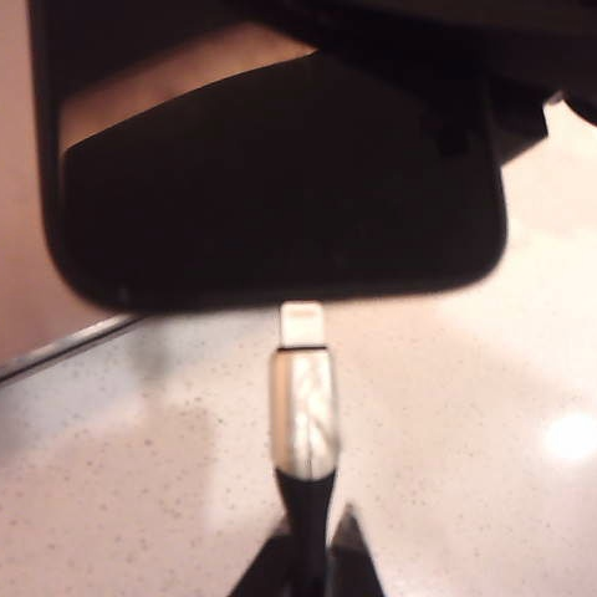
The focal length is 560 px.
wrist-cam TCP alignment to the black phone - Left: 3 mm and up: 52 mm
gripper advance needed to reach the black phone - 26 mm
